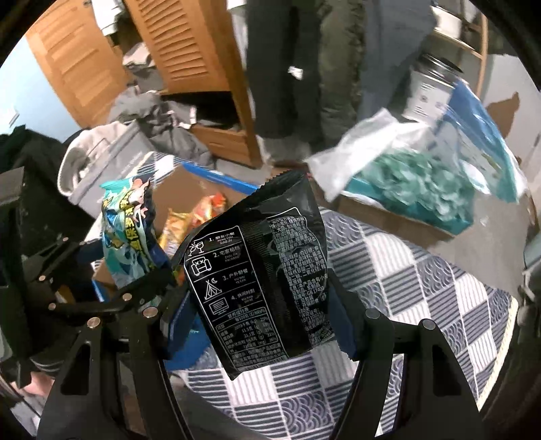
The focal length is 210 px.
Query: Is the blue-and-white checked cloth at pixel (422, 304) further away from the camera than the white plastic bag at pixel (355, 145)? Answer yes or no.
Result: no
Query: What's the depth of the teal bag at pixel (127, 237) in this frame?
Result: The depth at the teal bag at pixel (127, 237) is 0.145 m.
Query: Estimate how far from the lens the box at pixel (189, 190) is.
Result: The range from the camera to the box at pixel (189, 190) is 0.434 m.
Query: The spot at (234, 140) and the white plastic bag at pixel (355, 145): distance?
Result: The distance of the spot at (234, 140) from the white plastic bag at pixel (355, 145) is about 0.575 m.
Query: From the camera's point of view, which is nearer: the spot at (402, 108) or the black snack bag at pixel (260, 277)?
Result: Between the spot at (402, 108) and the black snack bag at pixel (260, 277), the one that comes first in depth is the black snack bag at pixel (260, 277).
Query: hey which is further back, the spot at (234, 140) or the spot at (410, 309)
Result: Between the spot at (234, 140) and the spot at (410, 309), the more distant from the lens is the spot at (234, 140).
Query: Tell me which of the spot at (332, 374) and the spot at (383, 251) is more distant from the lens.
Result: Of the spot at (332, 374) and the spot at (383, 251), the more remote from the camera is the spot at (383, 251).
